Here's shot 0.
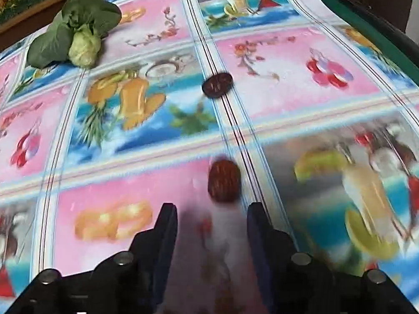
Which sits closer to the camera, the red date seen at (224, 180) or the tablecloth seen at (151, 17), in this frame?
the red date
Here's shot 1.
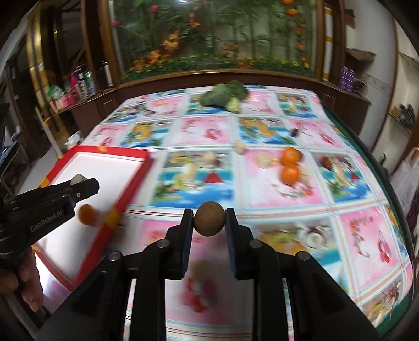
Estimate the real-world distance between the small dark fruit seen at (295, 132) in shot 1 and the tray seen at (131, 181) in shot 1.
33 cm
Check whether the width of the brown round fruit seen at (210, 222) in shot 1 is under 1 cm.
nope
